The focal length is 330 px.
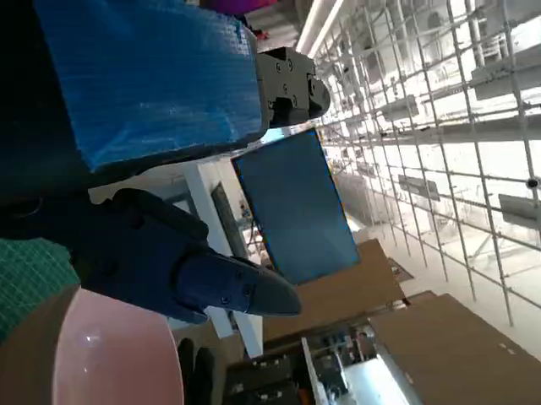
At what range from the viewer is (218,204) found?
118.2 cm

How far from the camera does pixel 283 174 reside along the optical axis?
129.7cm

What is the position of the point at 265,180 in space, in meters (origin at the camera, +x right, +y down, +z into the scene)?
(-0.017, -0.095, 1.289)

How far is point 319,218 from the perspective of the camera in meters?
1.335

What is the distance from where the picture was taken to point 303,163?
1303mm

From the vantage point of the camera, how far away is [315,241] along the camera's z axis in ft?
4.407

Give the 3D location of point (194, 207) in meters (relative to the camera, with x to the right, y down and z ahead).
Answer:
(-0.245, 0.008, 1.092)

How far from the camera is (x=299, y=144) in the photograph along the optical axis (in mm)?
1293

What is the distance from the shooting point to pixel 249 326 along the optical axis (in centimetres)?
117.3

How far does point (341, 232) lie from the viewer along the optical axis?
1.355 m

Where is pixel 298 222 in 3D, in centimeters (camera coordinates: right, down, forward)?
(11.7, 7.1, 132.5)

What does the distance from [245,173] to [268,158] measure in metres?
0.106

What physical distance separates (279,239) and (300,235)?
0.086 m

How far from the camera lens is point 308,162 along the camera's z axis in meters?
1.305
